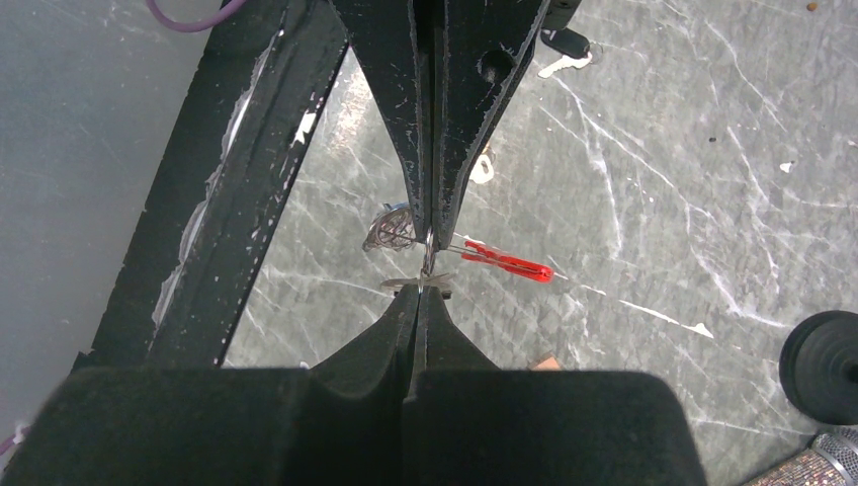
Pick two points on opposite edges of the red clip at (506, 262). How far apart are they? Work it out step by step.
Actual size ≈ 7.5 cm
Endpoints: (477, 252), (551, 277)
Size in pixels = sqrt((551 - 477)^2 + (277 - 252)^2) = 78 px
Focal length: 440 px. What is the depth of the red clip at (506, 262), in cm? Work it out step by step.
Depth = focal length * actual size / size in pixels = 440 * 7.5 / 78 = 42.3 cm
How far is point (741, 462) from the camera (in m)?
0.430
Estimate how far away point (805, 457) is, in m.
0.410
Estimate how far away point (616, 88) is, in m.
0.417
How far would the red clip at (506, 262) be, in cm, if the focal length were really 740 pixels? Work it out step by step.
Depth = focal length * actual size / size in pixels = 740 * 7.5 / 78 = 71.2 cm
